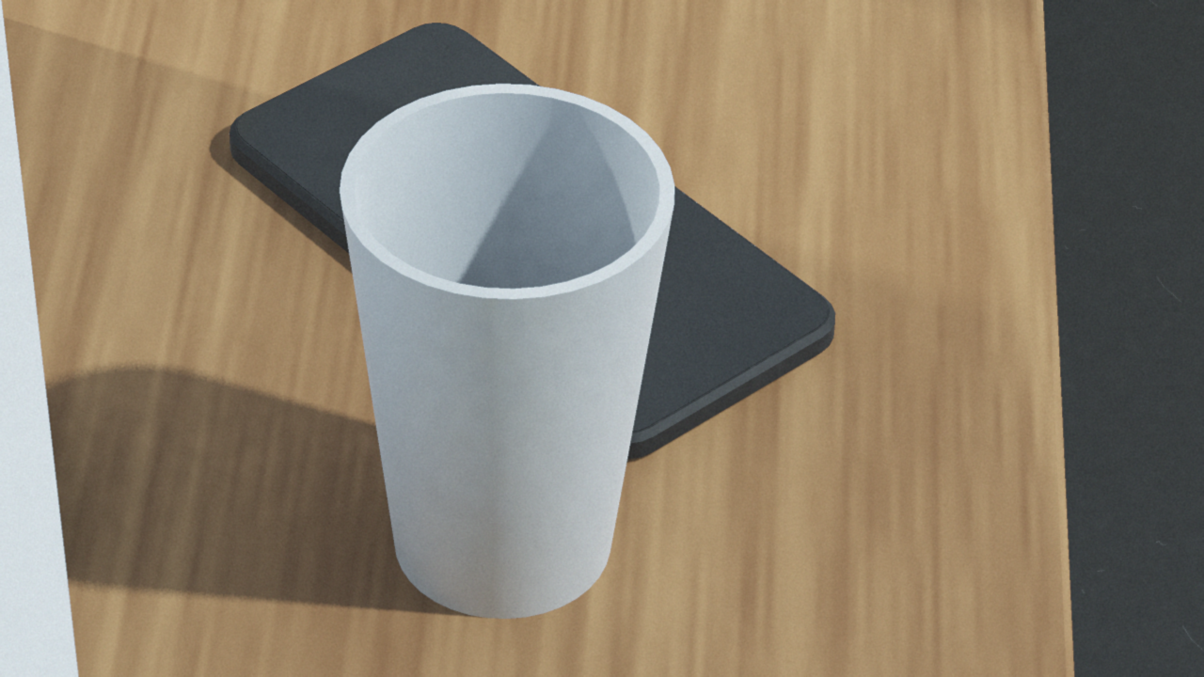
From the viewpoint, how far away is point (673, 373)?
91.6 cm

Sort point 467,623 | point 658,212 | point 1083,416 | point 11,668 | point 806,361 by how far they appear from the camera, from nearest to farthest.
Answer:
point 11,668
point 658,212
point 467,623
point 806,361
point 1083,416

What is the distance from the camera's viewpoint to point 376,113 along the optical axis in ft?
3.228

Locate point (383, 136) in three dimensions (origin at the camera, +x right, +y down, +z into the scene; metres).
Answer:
(-0.046, -0.042, 0.830)

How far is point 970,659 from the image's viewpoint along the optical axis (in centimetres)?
86.2

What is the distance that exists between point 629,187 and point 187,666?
141mm

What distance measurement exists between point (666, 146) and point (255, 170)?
103 mm

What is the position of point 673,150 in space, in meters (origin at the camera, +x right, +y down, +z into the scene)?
(0.018, -0.047, 0.989)

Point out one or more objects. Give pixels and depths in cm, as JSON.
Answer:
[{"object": "cup", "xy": [505, 367], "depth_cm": 80.7}]

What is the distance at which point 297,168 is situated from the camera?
38.08 inches

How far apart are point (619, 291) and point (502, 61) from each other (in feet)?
0.684

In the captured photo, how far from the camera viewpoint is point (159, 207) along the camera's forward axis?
968 mm

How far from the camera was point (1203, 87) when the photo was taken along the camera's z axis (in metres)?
2.150

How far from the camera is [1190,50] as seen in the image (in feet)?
7.135

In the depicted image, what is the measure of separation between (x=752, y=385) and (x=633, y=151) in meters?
0.104

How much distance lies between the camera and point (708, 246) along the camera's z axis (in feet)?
3.115

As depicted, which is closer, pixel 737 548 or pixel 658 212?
pixel 658 212

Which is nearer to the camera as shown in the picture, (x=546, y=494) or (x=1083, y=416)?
(x=546, y=494)
